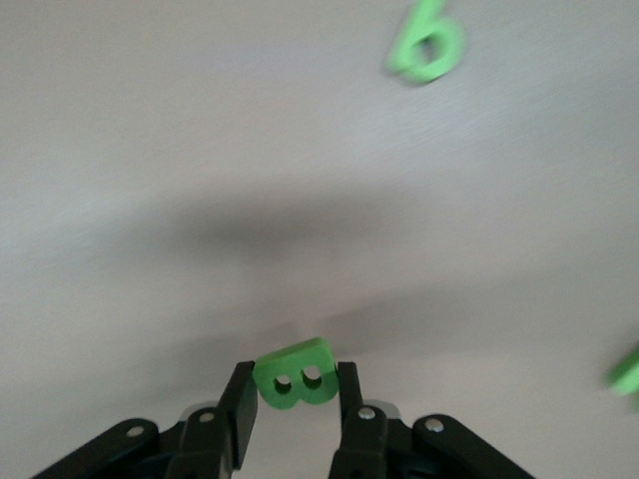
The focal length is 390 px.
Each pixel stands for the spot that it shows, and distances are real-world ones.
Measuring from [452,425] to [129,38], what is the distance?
20.1 cm

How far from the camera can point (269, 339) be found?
7.65 inches

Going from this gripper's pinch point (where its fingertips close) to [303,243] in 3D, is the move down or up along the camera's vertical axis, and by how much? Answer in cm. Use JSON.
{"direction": "up", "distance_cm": 5.8}

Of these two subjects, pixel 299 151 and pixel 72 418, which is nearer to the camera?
pixel 299 151

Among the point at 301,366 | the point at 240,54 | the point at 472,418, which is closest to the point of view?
the point at 301,366

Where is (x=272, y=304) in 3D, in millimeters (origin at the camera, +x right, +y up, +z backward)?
(-24, -31, -191)

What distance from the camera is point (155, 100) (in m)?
0.177

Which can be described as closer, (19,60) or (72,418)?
(19,60)

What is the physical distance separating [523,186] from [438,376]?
0.329ft

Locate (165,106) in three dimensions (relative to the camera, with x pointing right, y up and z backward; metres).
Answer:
(-0.072, 0.062, -0.178)

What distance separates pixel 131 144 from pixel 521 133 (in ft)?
0.589

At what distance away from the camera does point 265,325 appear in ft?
0.634

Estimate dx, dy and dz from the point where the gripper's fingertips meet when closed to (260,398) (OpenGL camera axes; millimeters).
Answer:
(-21, -22, -36)

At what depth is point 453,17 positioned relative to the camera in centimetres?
16.5

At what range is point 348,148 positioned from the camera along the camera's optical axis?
0.578 ft

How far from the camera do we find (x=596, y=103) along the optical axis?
0.167m

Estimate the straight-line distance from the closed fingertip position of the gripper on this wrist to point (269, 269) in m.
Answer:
0.054

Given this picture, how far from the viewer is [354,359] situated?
0.635 feet

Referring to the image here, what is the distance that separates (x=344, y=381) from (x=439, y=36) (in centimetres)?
14.6

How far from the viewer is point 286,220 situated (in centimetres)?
18.3

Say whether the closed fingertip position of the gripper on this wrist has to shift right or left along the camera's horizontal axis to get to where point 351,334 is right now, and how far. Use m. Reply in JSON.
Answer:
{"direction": "right", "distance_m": 0.026}

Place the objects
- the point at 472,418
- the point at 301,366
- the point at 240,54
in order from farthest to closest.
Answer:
the point at 472,418 → the point at 240,54 → the point at 301,366

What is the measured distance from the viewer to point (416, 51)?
6.52 inches

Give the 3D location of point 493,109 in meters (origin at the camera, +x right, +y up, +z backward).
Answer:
(0.076, 0.058, -0.170)

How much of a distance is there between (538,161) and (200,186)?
0.156m

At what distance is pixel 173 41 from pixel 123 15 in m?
0.025

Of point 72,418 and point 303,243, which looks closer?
point 303,243
